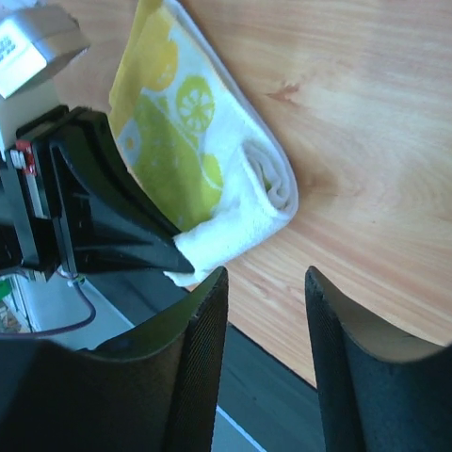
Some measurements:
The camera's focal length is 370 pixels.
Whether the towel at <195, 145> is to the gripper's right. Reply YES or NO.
NO.

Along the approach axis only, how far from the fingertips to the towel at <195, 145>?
Approximately 12.3 centimeters.

